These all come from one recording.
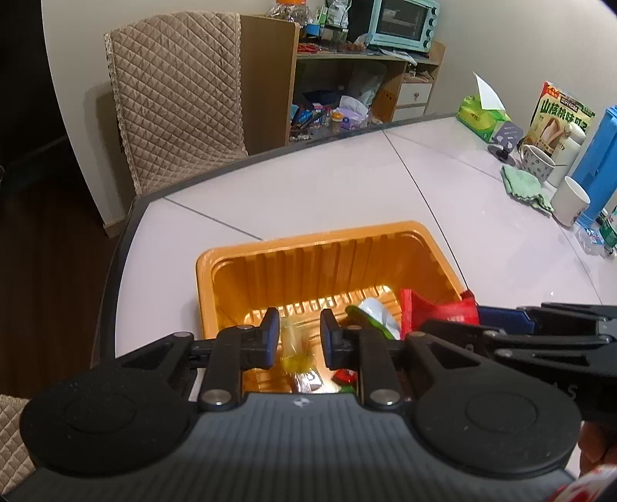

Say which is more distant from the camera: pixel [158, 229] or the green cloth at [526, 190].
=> The green cloth at [526, 190].
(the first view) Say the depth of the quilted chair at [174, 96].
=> 768 mm.
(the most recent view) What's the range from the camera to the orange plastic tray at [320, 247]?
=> 242 mm.
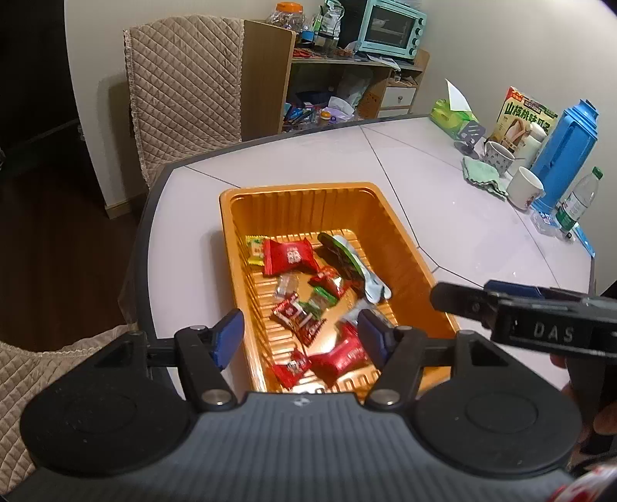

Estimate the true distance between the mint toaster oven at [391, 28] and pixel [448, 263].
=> 1313 mm.
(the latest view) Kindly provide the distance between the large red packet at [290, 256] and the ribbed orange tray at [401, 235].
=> 139 mm.
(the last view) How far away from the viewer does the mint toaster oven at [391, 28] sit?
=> 1088 mm.
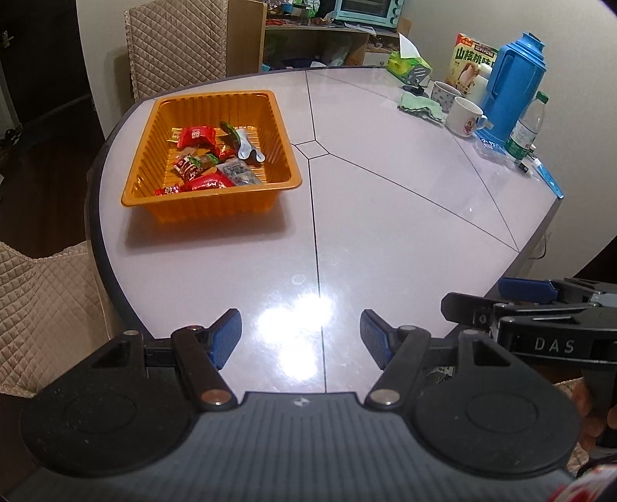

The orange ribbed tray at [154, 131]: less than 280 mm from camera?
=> No.
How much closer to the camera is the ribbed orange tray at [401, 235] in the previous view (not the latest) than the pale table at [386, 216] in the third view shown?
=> 75 mm.
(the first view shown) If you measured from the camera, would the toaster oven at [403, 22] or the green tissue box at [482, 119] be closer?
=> The green tissue box.
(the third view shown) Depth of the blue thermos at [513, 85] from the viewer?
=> 498 mm.
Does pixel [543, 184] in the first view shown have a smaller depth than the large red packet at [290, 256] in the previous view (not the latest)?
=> No.
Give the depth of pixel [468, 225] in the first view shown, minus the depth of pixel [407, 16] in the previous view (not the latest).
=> -626 mm.
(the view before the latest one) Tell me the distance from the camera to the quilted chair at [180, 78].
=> 834 mm.
